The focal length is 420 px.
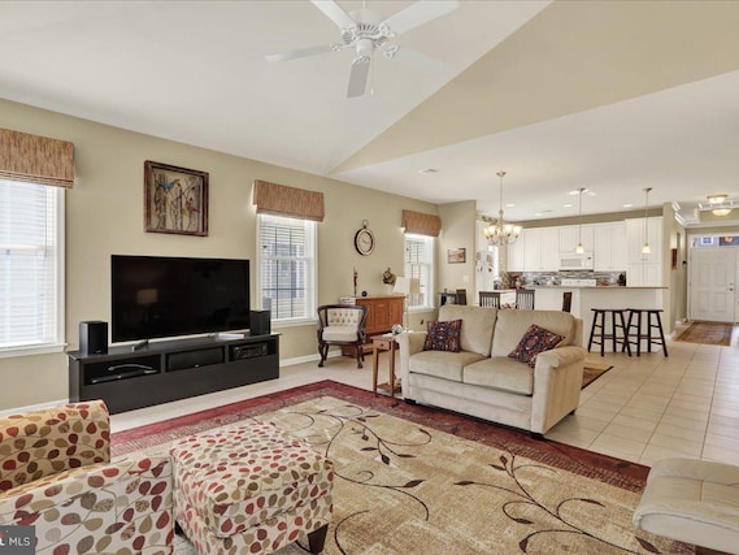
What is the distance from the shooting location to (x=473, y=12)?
12.2 ft

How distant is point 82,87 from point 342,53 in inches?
93.6

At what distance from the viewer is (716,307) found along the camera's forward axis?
11153mm

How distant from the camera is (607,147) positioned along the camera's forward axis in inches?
190

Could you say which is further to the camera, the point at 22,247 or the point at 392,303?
the point at 392,303

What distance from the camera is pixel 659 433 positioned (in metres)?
3.46

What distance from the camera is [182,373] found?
4312mm

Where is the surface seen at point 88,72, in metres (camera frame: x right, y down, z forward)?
(-2.42, -1.77, 3.53)

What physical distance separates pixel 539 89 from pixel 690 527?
3.70 metres

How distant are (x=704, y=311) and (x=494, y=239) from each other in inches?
323

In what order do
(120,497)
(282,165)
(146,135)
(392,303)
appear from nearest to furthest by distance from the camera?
(120,497), (146,135), (282,165), (392,303)

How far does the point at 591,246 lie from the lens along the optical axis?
381 inches

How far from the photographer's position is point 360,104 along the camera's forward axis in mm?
4831

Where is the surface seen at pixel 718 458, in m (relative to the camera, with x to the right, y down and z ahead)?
(2.52, 1.30, 3.05)

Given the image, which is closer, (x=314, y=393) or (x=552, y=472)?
(x=552, y=472)

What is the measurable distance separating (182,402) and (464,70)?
181 inches

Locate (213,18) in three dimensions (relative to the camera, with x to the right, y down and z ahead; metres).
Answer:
(-1.25, -2.06, 3.29)

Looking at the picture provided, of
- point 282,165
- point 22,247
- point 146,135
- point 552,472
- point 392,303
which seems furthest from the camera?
point 392,303

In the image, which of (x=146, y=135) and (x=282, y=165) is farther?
(x=282, y=165)

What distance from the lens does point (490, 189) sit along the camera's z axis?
23.5 ft

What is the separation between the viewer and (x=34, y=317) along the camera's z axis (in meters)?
3.85

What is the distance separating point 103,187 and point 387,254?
4513 mm

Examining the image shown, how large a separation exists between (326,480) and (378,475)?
0.80 meters
